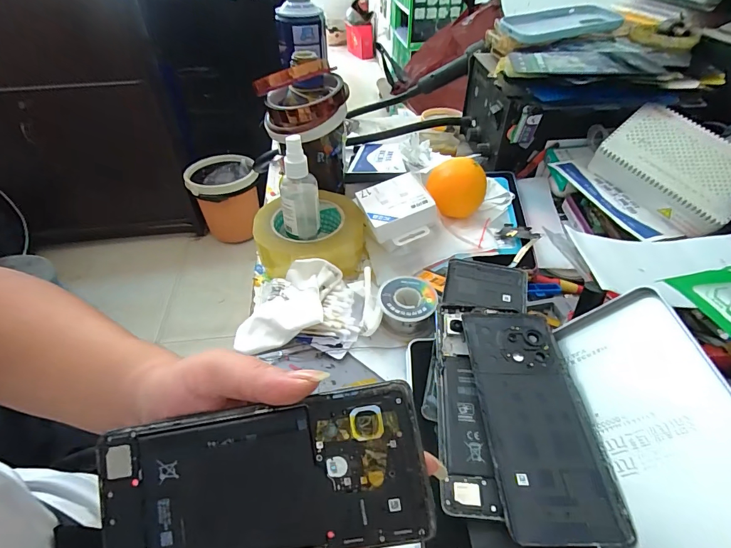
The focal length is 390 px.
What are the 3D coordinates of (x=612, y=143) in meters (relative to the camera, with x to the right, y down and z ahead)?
(0.267, -0.141, 0.420)

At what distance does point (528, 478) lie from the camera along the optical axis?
0.782 ft

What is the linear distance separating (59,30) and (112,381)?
1.44 m

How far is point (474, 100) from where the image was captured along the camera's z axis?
0.60 meters

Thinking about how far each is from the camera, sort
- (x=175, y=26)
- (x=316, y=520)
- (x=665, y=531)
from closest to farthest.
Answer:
(x=316, y=520), (x=665, y=531), (x=175, y=26)

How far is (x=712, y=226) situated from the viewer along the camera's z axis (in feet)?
1.26

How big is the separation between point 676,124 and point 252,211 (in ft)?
4.60

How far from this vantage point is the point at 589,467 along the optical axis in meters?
0.24

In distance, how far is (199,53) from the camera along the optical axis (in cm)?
134.0

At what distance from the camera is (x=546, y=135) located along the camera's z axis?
1.611ft

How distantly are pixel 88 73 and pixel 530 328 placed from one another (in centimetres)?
152.5

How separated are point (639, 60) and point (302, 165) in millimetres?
420

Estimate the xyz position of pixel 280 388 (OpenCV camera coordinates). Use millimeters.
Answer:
(-40, 54, 185)

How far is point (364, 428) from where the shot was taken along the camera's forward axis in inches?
7.38

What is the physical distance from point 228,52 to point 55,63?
52.1cm

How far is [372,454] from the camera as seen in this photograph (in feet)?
0.61

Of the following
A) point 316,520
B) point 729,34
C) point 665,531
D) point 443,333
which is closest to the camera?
point 316,520

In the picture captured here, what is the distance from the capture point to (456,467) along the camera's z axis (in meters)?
0.25

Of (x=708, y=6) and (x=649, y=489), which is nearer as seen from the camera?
(x=649, y=489)

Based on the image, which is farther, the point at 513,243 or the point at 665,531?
the point at 513,243

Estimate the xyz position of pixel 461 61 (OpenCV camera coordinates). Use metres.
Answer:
(0.155, -0.344, 0.630)

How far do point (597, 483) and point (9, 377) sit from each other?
1.287 feet

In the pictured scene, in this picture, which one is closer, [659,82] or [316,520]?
[316,520]
